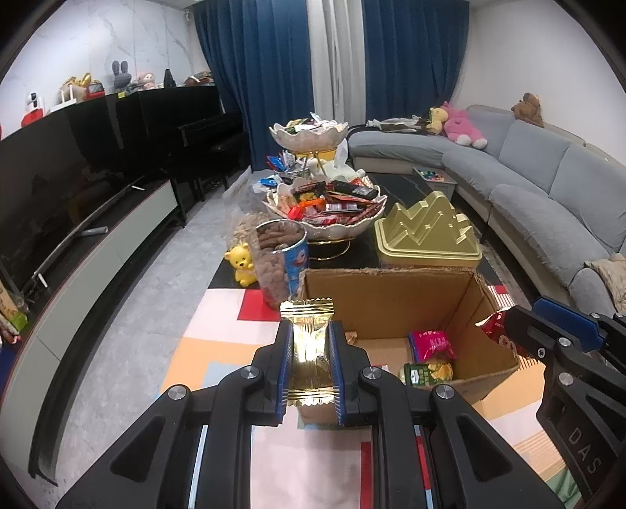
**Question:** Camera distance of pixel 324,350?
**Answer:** Roughly 4.7 in.

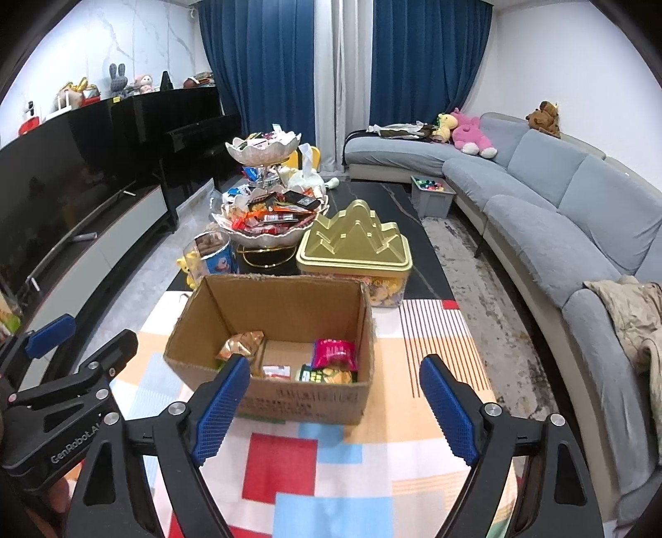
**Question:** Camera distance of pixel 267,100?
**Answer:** Roughly 78.9 in.

